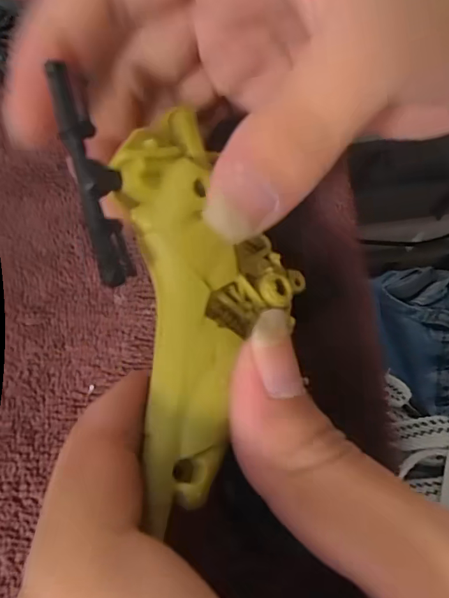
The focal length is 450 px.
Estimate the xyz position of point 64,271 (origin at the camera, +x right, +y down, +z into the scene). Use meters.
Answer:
(-0.052, -0.009, 0.147)

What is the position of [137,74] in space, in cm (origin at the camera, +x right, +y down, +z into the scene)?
(-2.4, -6.1, 12.3)

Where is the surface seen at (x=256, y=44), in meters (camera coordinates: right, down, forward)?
(0.009, -0.069, 0.124)

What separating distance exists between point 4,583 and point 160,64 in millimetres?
141

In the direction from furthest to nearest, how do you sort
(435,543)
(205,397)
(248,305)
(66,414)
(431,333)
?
(431,333) > (66,414) > (248,305) > (205,397) > (435,543)

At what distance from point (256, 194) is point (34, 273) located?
0.086 metres

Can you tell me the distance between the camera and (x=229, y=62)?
0.413ft

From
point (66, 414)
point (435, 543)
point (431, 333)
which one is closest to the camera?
point (435, 543)

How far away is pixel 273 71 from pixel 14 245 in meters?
0.098

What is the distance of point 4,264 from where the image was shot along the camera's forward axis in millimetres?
147

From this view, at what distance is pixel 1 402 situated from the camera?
13.1 centimetres

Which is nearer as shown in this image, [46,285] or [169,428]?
[169,428]

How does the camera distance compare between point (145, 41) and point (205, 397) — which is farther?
point (145, 41)

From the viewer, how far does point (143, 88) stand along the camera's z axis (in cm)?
12.6

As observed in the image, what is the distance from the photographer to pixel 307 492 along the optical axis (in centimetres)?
7.6

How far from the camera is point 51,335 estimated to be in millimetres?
139

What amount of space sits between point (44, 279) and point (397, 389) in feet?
0.671

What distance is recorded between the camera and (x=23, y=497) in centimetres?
12.1

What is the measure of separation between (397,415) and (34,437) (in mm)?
200

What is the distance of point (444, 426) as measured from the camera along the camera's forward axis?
8.69 inches

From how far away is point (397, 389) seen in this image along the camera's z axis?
10.34 inches

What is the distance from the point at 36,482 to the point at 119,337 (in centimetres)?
4.5
